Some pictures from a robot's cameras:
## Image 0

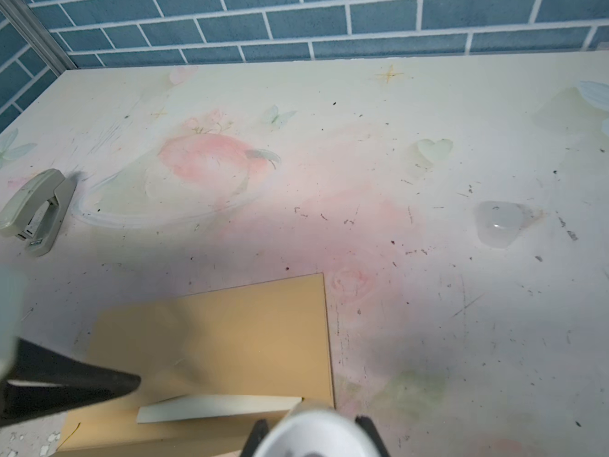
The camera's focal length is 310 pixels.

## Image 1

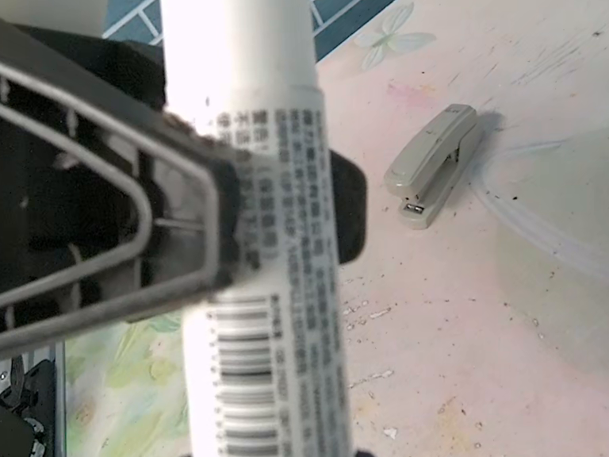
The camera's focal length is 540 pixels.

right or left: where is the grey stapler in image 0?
left

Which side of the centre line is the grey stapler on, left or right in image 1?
right

